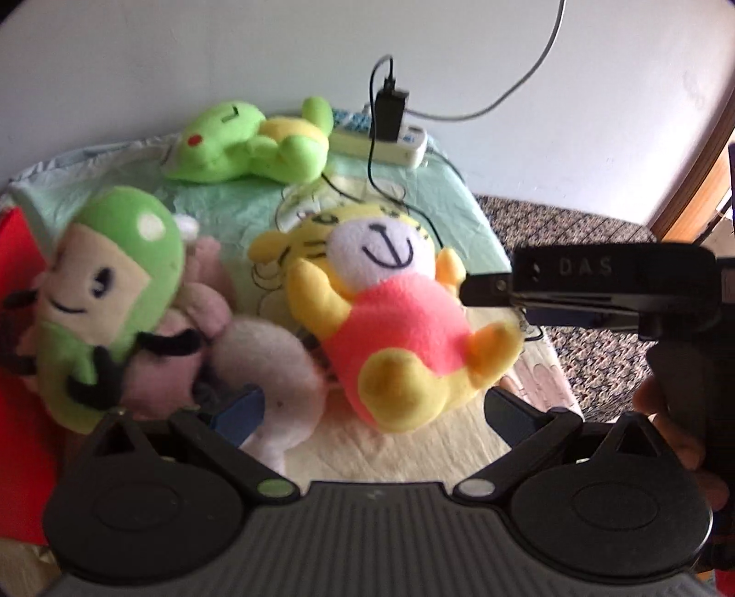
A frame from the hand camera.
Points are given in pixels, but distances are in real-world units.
Straight-line distance, the point at (x=209, y=156) to the point at (x=610, y=376)?
=> 56.2 cm
Straight-line distance, the point at (x=279, y=137) to the point at (x=549, y=136)?
=> 54.4 cm
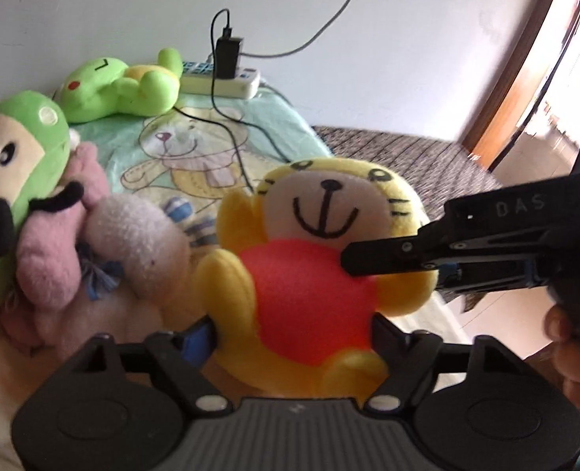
Straight-line distance, the point at (x=217, y=109) to the point at (x=320, y=372)?
=> 39.9 cm
Straight-line distance, the point at (x=186, y=17) to the point at (x=491, y=35)?
=> 90.0 cm
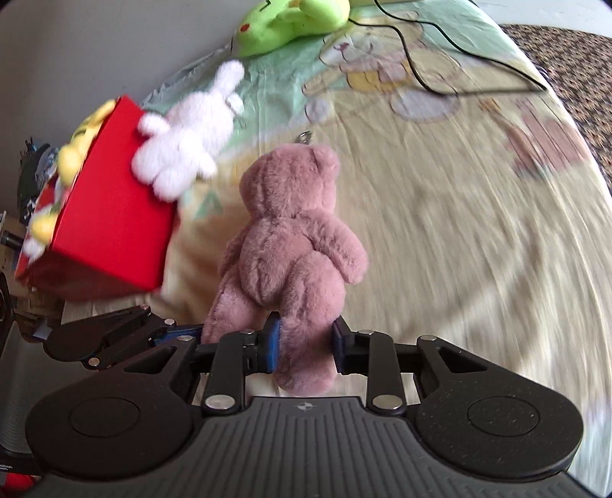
Straight-line distance, the point at (x=169, y=145) to the point at (x=433, y=329)?
=> 27.9 cm
Straight-line distance, the point at (x=366, y=300) to the point at (x=391, y=50)?
=> 28.4 cm
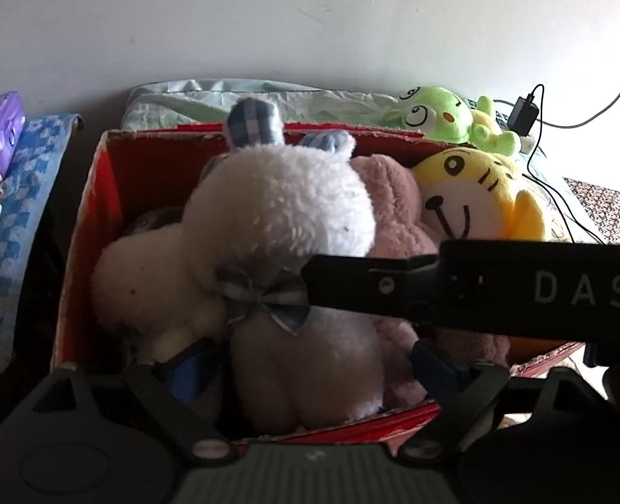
Straight-line distance, the point at (x=389, y=201) to the point at (x=361, y=225)?
=> 7.5 cm
Straight-line distance, the point at (x=417, y=128) to the point at (x=553, y=289)?
=> 46.1 cm
